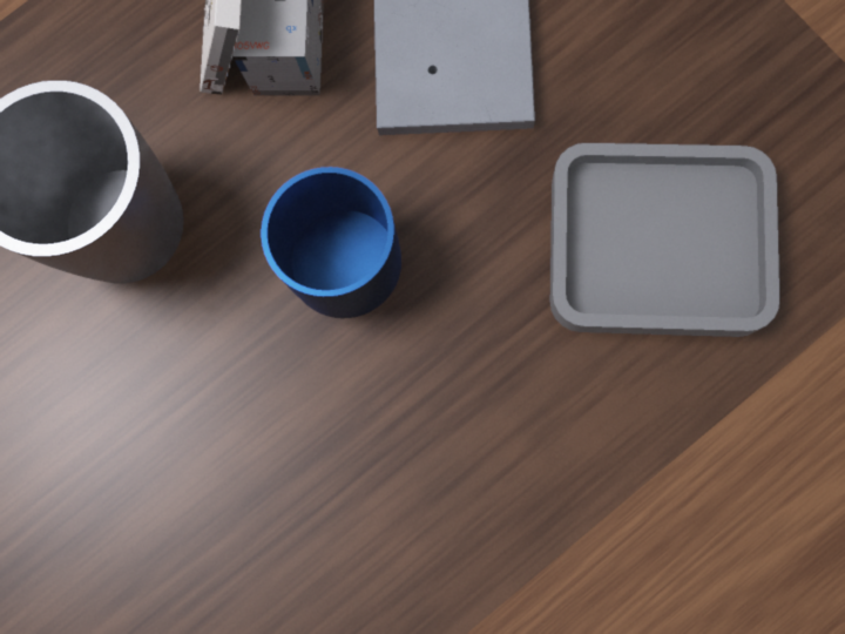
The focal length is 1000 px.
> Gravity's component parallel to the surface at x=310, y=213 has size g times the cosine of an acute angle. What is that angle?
approximately 1°
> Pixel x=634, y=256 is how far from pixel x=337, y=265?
approximately 0.155 m
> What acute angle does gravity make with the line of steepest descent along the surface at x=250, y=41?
approximately 90°
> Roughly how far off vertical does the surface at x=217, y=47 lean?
approximately 0°
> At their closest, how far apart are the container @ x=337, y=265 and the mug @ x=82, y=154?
approximately 0.052 m
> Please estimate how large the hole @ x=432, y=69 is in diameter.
approximately 0.005 m
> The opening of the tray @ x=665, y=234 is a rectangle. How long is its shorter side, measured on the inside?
approximately 0.083 m
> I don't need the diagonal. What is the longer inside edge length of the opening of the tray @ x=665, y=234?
approximately 0.099 m
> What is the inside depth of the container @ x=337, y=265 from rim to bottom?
approximately 0.062 m
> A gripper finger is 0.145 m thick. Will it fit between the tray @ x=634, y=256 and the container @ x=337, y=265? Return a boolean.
false
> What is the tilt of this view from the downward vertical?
approximately 10°
